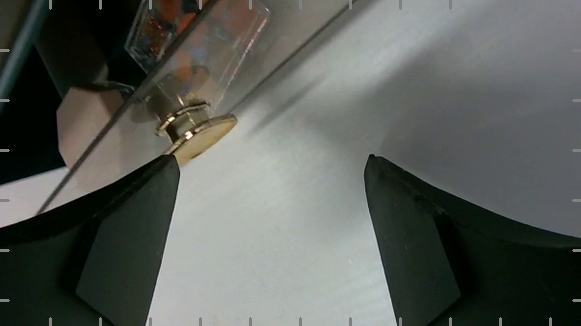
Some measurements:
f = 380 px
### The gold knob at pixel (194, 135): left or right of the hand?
left

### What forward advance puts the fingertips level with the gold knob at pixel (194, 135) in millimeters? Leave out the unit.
14

